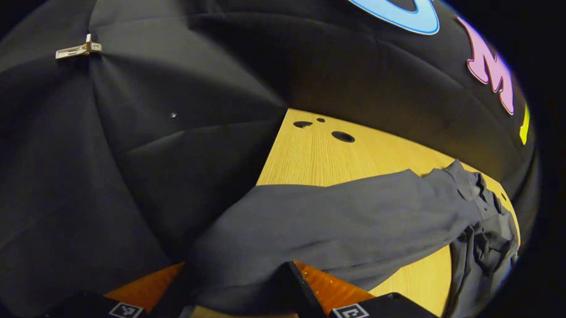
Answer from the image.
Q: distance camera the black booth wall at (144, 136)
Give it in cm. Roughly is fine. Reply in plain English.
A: The depth of the black booth wall at (144, 136) is 32 centimeters.
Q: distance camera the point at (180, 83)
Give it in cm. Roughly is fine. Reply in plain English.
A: The depth of the point at (180, 83) is 34 centimeters.
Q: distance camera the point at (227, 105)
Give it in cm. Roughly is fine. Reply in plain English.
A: The depth of the point at (227, 105) is 43 centimeters.
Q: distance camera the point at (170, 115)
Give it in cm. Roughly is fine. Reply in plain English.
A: The depth of the point at (170, 115) is 35 centimeters.
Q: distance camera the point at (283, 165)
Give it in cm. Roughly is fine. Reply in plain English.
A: The depth of the point at (283, 165) is 29 centimeters.
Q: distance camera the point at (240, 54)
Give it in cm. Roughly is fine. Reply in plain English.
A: The depth of the point at (240, 54) is 38 centimeters.
